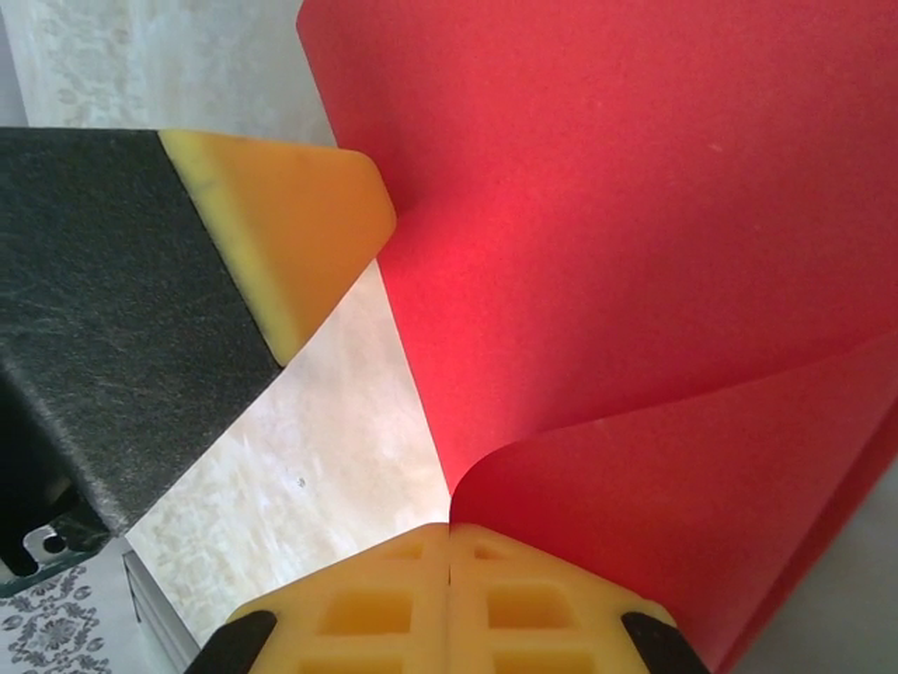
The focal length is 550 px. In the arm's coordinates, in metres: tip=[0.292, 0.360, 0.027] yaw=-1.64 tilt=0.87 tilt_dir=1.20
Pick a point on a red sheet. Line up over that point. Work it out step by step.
Red sheet: pixel (643, 193)
Going straight down, the gripper lands at: (519, 516)
Offset right in the picture ~ 0.022 m
Offset up in the picture ~ 0.058 m
Picture right, in the arm's axes = (cos(yaw), sin(yaw)) = (cos(-1.64), sin(-1.64)) = (-0.069, -0.998)
Picture up, in the arm's axes = (-sin(yaw), cos(yaw)) = (0.998, -0.069)
Move = offset right * picture right + offset up * picture up = 0.022 * (-0.069, -0.998) + 0.058 * (0.998, -0.069) = (0.056, -0.026) m
Goal = tip + move = (0.292, 0.360) + (0.056, -0.026) = (0.348, 0.334) m
Length of the move = sqrt(0.056**2 + (-0.026)**2) = 0.062 m
Lined up already (within 0.02 m)? 0.062 >= 0.02, so no
